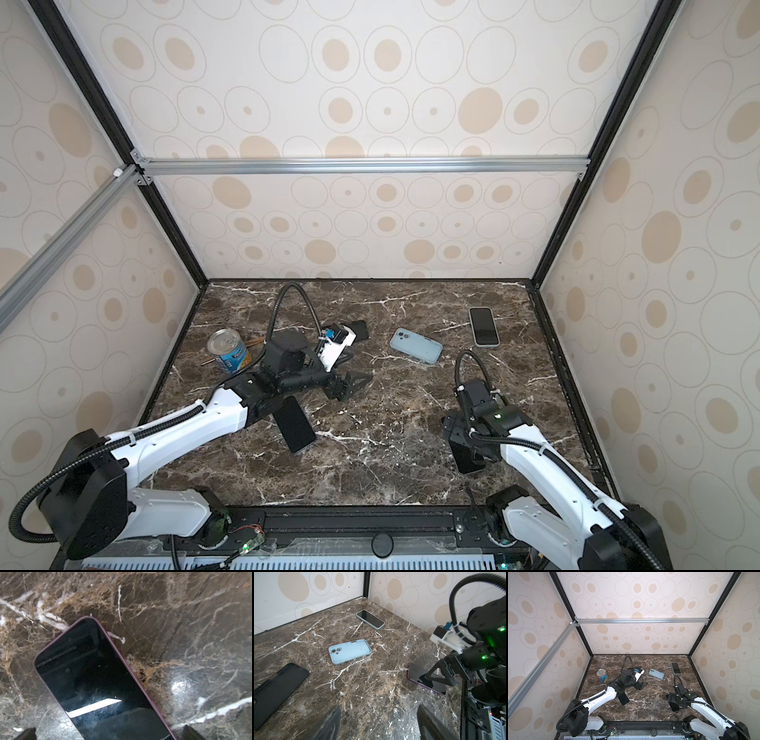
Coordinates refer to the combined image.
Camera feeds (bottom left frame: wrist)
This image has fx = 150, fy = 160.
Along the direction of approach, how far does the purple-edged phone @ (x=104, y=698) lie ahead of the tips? The remaining forward travel before the fingers are even with the purple-edged phone @ (x=104, y=698) is 4 cm.
